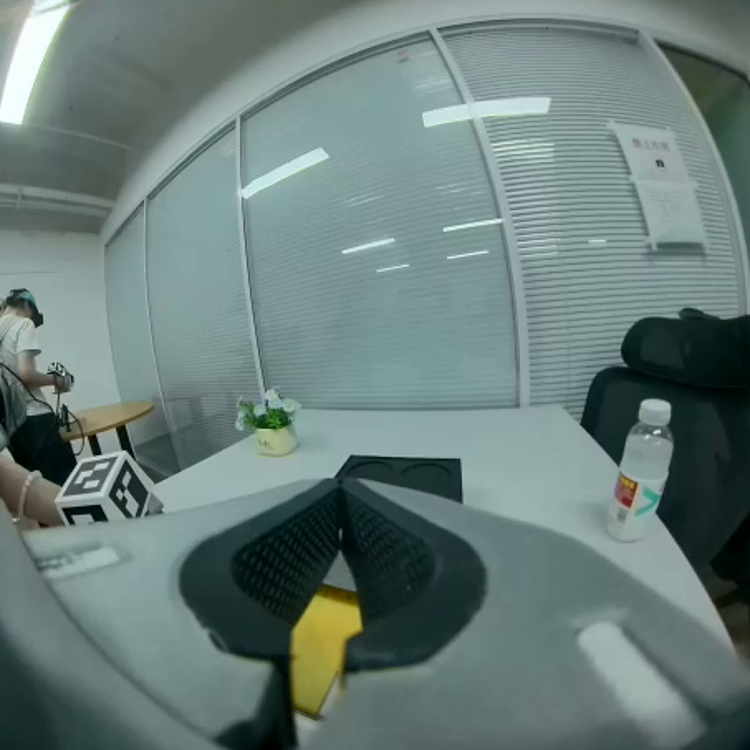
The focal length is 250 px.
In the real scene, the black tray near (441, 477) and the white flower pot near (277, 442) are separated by 45.7 centimeters, point to point.
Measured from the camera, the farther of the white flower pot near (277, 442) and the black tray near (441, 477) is the white flower pot.
